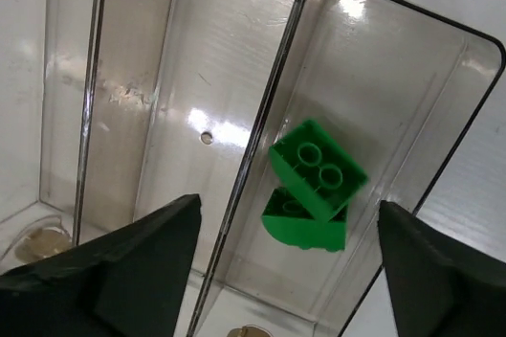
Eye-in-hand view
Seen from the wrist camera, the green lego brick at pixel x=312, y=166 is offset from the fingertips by 1.1 cm right.
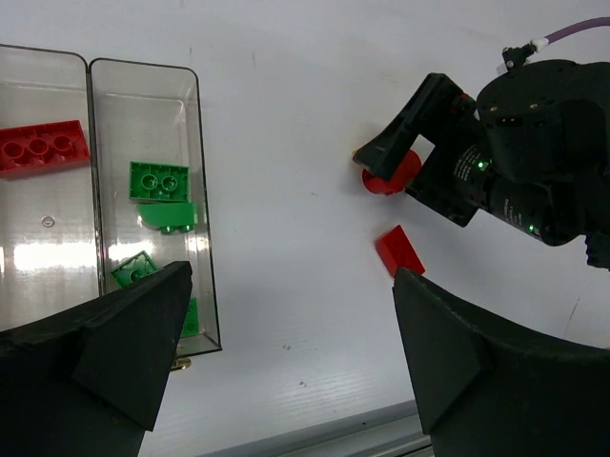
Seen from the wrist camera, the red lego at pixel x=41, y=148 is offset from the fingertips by 20.0 cm left.
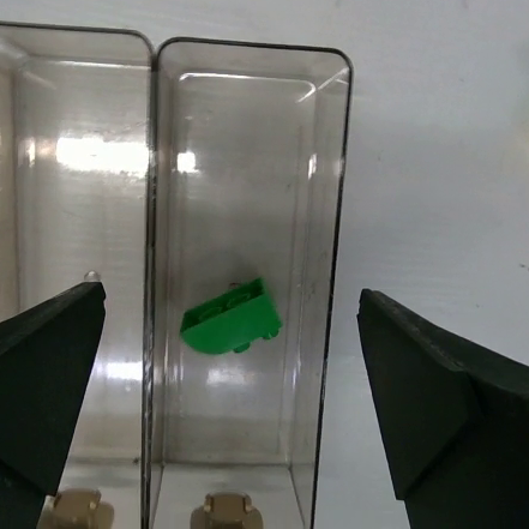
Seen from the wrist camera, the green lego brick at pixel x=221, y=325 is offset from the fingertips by 0.7 cm left.
